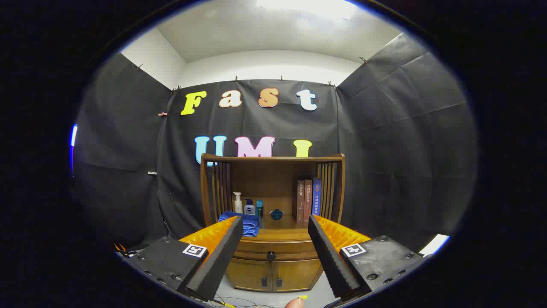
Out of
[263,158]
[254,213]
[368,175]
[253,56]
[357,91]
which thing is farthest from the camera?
[253,56]

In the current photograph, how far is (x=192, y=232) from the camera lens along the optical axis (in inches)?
43.04

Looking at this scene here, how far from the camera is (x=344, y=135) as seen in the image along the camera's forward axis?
1.26 meters

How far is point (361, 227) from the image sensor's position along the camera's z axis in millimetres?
876

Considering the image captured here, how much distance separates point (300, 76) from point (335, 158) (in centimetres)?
149.9

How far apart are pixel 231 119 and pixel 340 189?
3.815ft

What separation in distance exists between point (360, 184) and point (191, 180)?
150.8cm

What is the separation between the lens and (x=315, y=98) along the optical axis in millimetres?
1363

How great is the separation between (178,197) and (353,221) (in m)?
1.68

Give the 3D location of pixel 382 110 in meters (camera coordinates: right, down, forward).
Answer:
(0.805, -0.432, 0.773)

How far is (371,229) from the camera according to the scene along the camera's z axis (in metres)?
0.76

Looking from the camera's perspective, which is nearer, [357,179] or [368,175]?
[368,175]

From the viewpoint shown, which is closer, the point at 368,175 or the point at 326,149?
the point at 368,175

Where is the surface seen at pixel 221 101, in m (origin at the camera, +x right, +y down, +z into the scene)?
(-0.578, -0.695, 1.265)

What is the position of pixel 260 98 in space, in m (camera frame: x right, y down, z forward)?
(-0.165, -0.719, 1.308)

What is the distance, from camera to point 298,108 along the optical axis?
1.32 meters

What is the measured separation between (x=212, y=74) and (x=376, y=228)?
2.54 meters

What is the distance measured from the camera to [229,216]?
22.78 inches

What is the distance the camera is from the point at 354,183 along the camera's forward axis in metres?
1.09

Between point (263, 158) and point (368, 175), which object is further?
point (368, 175)

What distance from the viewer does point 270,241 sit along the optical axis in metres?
0.48

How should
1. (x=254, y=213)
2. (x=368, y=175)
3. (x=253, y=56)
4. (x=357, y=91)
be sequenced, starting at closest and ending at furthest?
(x=254, y=213) < (x=368, y=175) < (x=357, y=91) < (x=253, y=56)

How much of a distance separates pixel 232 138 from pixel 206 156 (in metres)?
0.74
